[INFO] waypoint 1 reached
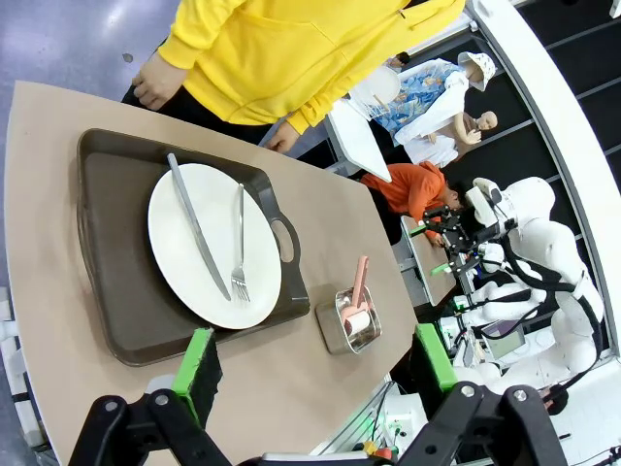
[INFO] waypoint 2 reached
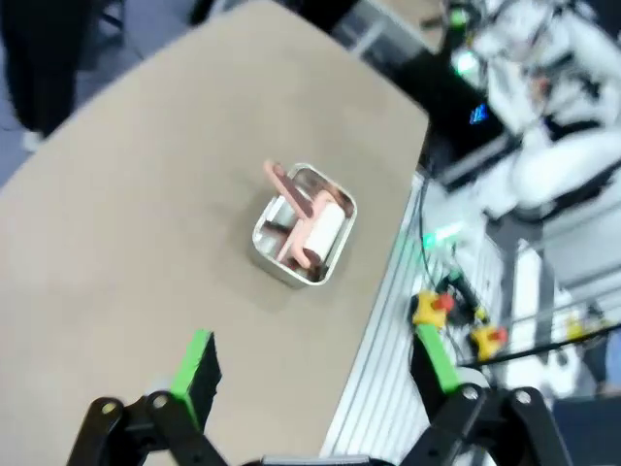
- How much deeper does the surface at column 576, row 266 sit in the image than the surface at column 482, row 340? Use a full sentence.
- Measured from the camera, the surface at column 576, row 266 sits behind the surface at column 482, row 340 by 128.0 centimeters.
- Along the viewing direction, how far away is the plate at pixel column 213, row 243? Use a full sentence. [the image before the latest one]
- The scene depth at the plate at pixel column 213, row 243 is 50.0 centimeters.
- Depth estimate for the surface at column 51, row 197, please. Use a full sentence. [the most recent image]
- The surface at column 51, row 197 lies at roughly 39.7 centimeters from the camera.
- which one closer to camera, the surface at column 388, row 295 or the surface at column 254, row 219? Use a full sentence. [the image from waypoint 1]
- Comparing the surface at column 388, row 295 and the surface at column 254, row 219, the smaller distance from the camera belongs to the surface at column 254, row 219.
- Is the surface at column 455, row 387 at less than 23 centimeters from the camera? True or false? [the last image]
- True.
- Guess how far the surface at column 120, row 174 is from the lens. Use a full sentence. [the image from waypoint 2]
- Seen from the camera, the surface at column 120, row 174 lies at a depth of 46.2 centimeters.
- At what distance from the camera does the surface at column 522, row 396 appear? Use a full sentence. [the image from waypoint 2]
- The image puts the surface at column 522, row 396 at a depth of 9.1 centimeters.
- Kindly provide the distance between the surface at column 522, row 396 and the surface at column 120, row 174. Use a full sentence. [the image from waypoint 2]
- Measured in 3D, the distance from the surface at column 522, row 396 to the surface at column 120, row 174 is 52.8 centimeters.
